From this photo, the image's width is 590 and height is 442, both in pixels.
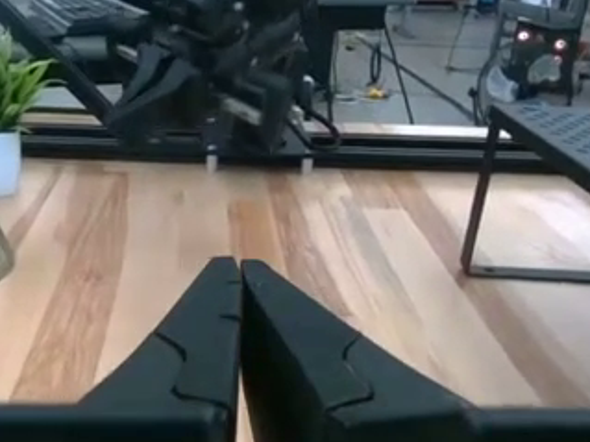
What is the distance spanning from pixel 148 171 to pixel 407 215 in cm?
26.9

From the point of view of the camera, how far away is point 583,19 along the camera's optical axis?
3668 millimetres

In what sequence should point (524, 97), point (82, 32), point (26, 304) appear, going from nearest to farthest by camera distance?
point (26, 304), point (82, 32), point (524, 97)

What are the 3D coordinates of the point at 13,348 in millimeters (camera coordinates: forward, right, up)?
(358, -176, -81)

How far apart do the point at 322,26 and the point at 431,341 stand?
761mm

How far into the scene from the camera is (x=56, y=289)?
419 mm

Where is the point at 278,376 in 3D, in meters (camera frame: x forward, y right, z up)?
(0.076, -0.002, -0.019)

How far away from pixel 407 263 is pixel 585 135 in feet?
0.540

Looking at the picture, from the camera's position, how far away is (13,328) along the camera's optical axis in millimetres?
374

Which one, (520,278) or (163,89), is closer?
(163,89)

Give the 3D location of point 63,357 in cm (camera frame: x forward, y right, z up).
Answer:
(35.7, -14.2, -8.5)

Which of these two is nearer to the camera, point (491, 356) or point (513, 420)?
point (513, 420)

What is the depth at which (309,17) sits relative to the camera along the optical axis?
0.572 metres

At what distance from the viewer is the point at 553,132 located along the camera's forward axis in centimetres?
40.9

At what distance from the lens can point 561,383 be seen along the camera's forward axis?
40.1 centimetres

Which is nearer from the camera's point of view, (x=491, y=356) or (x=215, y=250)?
(x=491, y=356)

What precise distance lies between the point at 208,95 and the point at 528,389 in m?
0.300

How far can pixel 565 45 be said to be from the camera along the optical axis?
356.7 cm

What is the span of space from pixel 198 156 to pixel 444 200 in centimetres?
26.1

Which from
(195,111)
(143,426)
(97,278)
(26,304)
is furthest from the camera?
(195,111)

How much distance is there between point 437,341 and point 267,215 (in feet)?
0.667

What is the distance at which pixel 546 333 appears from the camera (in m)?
0.449

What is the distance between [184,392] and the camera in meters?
0.061
